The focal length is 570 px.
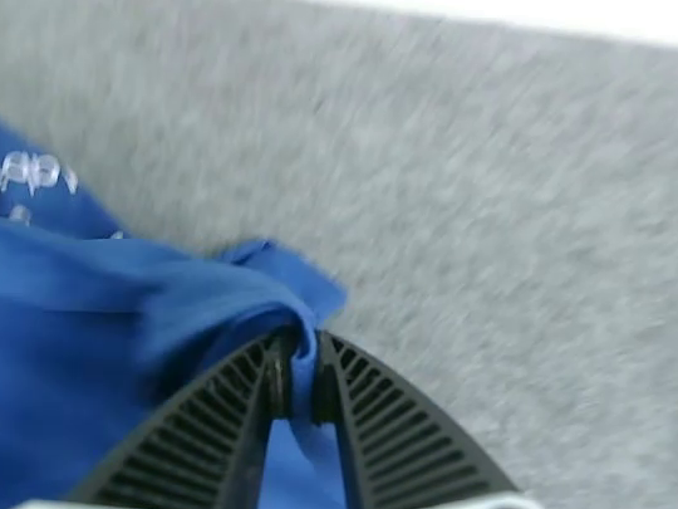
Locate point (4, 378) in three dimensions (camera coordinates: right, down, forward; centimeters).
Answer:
(-11.9, 4.4, 20.8)

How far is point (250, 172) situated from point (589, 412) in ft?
0.693

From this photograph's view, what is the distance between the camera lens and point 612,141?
0.331 metres

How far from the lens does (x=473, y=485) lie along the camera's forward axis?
0.273 feet

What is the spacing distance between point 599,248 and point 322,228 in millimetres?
148

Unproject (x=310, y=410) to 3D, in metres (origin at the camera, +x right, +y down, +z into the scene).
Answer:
(-0.006, 0.034, 0.127)

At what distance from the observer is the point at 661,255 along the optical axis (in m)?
0.298

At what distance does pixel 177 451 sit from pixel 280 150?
0.252 meters

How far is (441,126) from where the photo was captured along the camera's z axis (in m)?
0.335

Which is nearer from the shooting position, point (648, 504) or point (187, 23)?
point (648, 504)

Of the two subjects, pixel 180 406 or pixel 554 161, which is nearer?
pixel 180 406

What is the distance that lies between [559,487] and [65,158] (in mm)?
301

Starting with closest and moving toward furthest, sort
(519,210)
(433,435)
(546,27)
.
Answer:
1. (433,435)
2. (519,210)
3. (546,27)

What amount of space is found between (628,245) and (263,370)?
25.2cm

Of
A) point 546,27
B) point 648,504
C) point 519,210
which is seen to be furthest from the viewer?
point 546,27

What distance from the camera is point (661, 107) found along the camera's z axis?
1.123 ft

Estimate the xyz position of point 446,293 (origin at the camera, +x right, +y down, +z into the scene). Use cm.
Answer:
(5.5, 2.0, 28.9)

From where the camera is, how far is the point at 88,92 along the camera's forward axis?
343mm

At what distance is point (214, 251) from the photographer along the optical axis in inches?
11.73

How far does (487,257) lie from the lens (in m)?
0.298

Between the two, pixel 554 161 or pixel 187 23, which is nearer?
pixel 554 161

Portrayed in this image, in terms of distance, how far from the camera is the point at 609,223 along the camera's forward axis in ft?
1.007

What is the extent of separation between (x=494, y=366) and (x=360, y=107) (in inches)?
6.65
